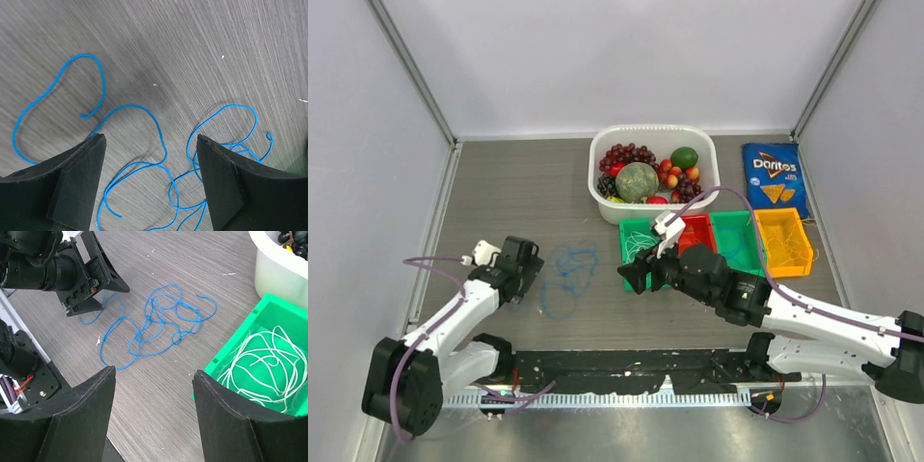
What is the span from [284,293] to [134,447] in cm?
31.9

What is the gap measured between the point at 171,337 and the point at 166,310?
2.42 inches

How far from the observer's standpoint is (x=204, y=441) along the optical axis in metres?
0.114

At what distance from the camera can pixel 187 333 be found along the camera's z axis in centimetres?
38.8

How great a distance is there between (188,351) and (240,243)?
25.4 centimetres

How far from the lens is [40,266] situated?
27.9cm

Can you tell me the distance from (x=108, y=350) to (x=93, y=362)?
3.8 cm

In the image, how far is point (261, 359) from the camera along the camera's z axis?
324mm

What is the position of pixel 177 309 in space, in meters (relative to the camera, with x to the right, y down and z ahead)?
(0.046, -0.072, 0.414)

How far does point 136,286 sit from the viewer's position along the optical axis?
0.463 meters

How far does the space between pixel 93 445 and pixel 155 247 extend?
481 mm

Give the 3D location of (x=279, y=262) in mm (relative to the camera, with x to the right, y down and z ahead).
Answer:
(139, -93, 231)

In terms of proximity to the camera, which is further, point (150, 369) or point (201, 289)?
point (201, 289)

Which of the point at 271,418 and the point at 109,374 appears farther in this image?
the point at 109,374

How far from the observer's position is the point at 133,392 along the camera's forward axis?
1.229 feet

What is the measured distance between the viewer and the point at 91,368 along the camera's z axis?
0.418 metres

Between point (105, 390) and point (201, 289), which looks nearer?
point (105, 390)

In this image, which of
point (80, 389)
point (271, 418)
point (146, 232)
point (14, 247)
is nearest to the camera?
point (271, 418)

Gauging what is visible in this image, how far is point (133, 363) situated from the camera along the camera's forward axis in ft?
1.300

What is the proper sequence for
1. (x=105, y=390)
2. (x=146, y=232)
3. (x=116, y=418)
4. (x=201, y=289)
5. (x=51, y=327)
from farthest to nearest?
(x=146, y=232), (x=51, y=327), (x=201, y=289), (x=116, y=418), (x=105, y=390)

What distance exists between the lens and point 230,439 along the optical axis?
7.4cm

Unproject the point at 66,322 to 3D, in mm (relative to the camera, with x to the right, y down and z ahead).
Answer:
(-195, -54, 480)
